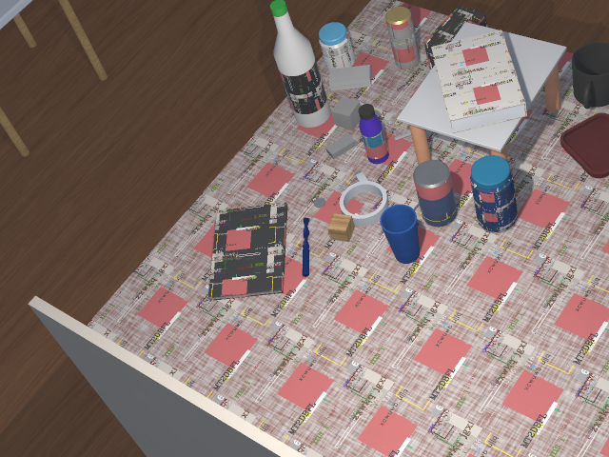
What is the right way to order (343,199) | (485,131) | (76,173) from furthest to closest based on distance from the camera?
(76,173) → (343,199) → (485,131)

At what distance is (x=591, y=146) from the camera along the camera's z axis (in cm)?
202.7

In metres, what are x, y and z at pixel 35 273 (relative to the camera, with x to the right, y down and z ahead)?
(-0.796, 0.134, 3.187)

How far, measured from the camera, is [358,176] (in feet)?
6.903

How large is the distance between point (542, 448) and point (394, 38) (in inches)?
36.01

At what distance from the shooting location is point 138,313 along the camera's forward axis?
2036 mm

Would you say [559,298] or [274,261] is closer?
[559,298]

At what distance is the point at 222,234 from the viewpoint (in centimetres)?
209.3

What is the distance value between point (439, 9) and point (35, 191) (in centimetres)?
141.8

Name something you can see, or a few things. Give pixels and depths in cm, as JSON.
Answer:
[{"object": "cup", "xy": [402, 232], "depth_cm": 187.6}, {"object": "bottle", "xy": [299, 70], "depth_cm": 210.3}]

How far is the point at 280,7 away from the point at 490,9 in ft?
5.160

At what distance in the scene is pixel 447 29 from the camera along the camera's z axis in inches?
86.64

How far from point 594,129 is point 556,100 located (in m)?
0.092

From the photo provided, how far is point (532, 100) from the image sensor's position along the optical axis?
1940mm

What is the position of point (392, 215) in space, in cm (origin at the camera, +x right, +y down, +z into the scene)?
(15.8, -2.3, 192.9)

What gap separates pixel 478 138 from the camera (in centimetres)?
191.4

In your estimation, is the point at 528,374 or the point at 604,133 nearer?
the point at 528,374

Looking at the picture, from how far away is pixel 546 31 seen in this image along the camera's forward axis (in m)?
3.308
